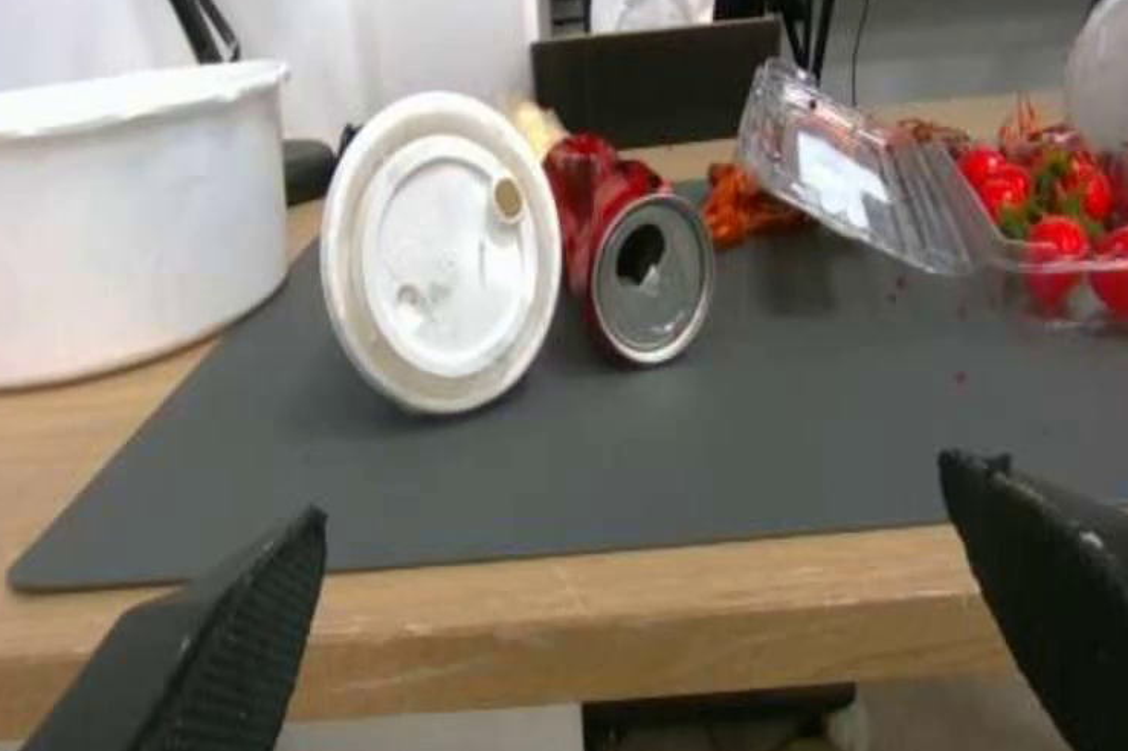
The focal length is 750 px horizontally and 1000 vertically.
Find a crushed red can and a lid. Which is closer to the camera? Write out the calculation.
Crushed red can: pixel (635, 243), depth ~ 30.0 cm
Lid: pixel (441, 235), depth ~ 26.6 cm
Compare the depths: 26.6 < 30.0
Closer to the camera: lid
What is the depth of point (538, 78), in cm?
66.9
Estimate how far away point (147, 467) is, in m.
0.281
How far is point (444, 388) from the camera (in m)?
0.277
